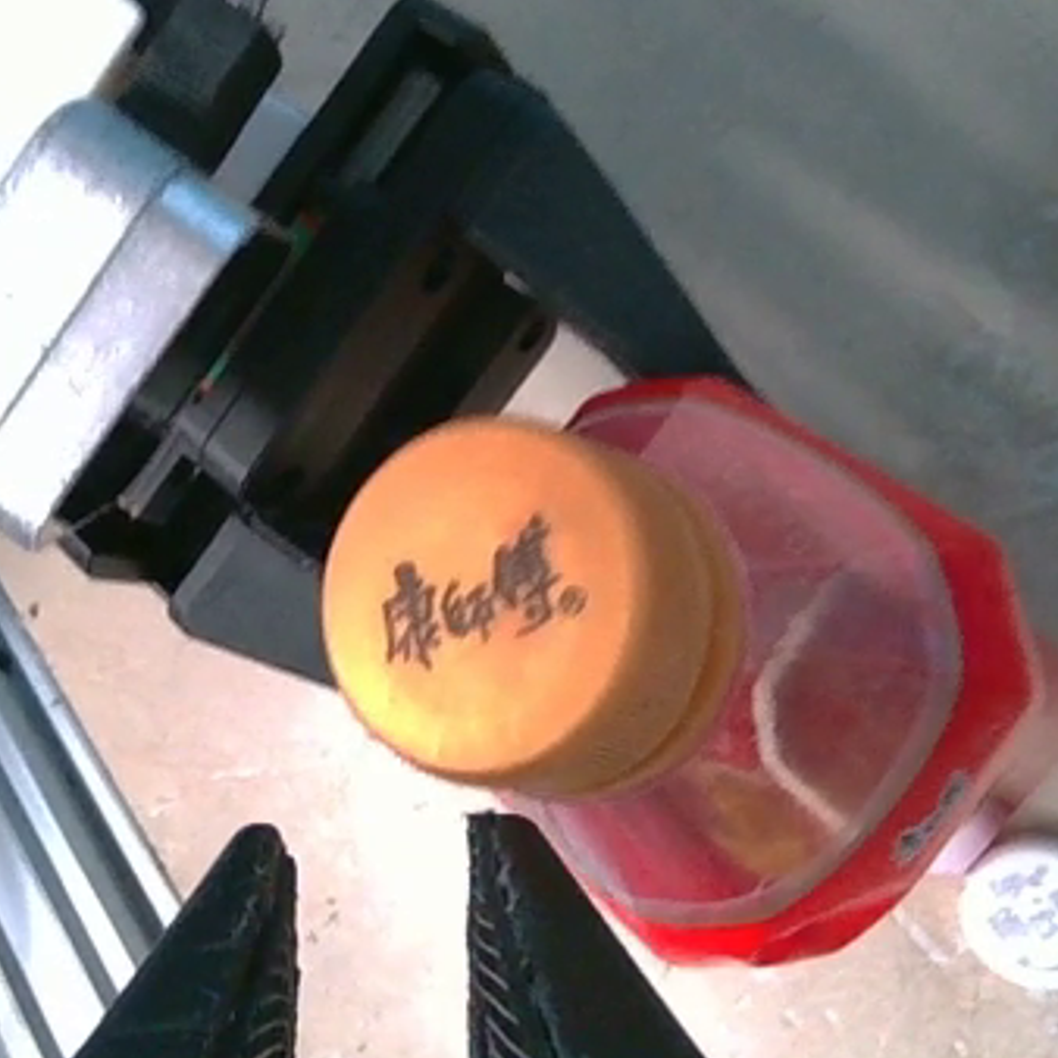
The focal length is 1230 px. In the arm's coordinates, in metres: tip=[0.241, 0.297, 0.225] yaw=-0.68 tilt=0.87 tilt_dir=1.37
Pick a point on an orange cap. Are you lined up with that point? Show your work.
Orange cap: pixel (533, 627)
Spot straight below the gripper: (577, 859)
Gap right in the picture ≈ 0.015 m (measured in the arm's xy plane; from this camera angle, the point appears left of the landing spot)
Gap up in the picture ≈ 0.018 m
Picture right, in the arm's axes = (cos(yaw), sin(yaw)) = (cos(-0.68), sin(-0.68)) = (0.778, -0.629)
Picture up, in the arm's axes = (-sin(yaw), cos(yaw)) = (0.629, 0.778)
Move = gap right × picture right + gap up × picture up = 0.015 × (0.778, -0.629) + 0.018 × (0.629, 0.778) = (0.023, 0.005) m
Target = tip + move = (0.241, 0.297) + (0.023, 0.005) = (0.264, 0.302) m
Length of the move = √(0.023² + 0.005²) = 0.024 m
Lined up (within 0.02 m)? 0.024 ≥ 0.02, so no
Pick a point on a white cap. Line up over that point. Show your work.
White cap: pixel (1040, 903)
Spot straight below the gripper: (577, 859)
Gap right in the picture ≈ 0.037 m
Gap up in the picture ≈ -0.015 m
Picture right, in the arm's axes = (cos(yaw), sin(yaw)) = (cos(-0.68), sin(-0.68)) = (0.778, -0.629)
Picture up, in the arm's axes = (-sin(yaw), cos(yaw)) = (0.629, 0.778)
Move = gap right × picture right + gap up × picture up = 0.037 × (0.778, -0.629) + (-0.015) × (0.629, 0.778) = (0.019, -0.035) m
Target = tip + move = (0.241, 0.297) + (0.019, -0.035) = (0.260, 0.262) m
Length of the move = √(0.019² + (-0.035)²) = 0.040 m
Lined up before moving (within 0.02 m)? 0.040 ≥ 0.02, so no
